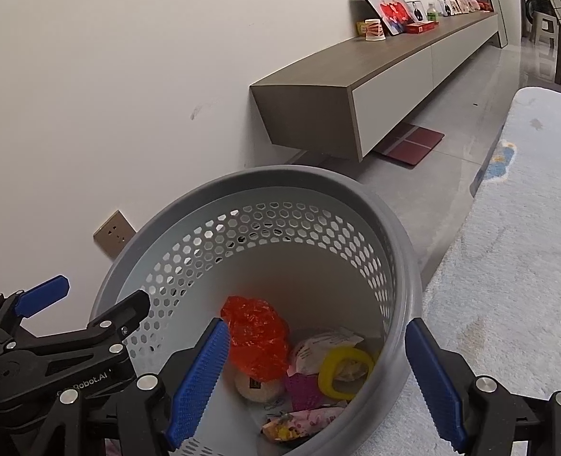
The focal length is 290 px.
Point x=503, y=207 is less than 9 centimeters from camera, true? no
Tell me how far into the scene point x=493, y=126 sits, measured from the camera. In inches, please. The distance from the camera to point x=493, y=126 is 37.8 inches.
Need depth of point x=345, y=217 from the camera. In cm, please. From the viewpoint of this photo, point x=345, y=217 is 23.7 centimeters away.
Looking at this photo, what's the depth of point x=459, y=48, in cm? Point x=459, y=48 is at a depth of 100.1 centimeters.
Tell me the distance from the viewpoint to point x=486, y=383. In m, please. Looking through the camera, point x=486, y=383 is about 0.060 meters away.
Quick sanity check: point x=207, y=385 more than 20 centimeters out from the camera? no
